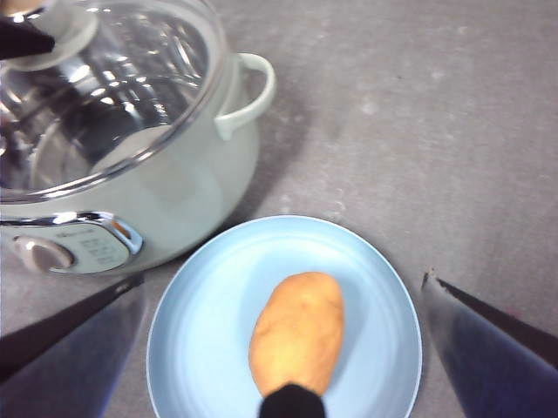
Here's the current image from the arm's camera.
The lateral offset of the plate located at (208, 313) from the gripper fingertips is six centimetres to the left.
The potato is located thirteen centimetres from the end effector's fingertips.
Only counting the approach direction, the plate is forward of the fingertip plane by sixteen centimetres.
Relative to where the jaws point in the wrist view, the plate is thirteen centimetres down.
